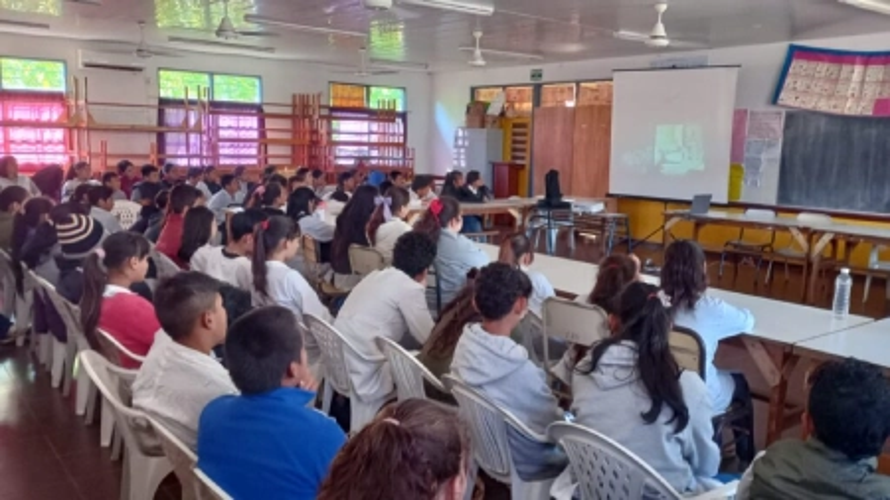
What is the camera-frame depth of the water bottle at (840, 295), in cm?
343.3
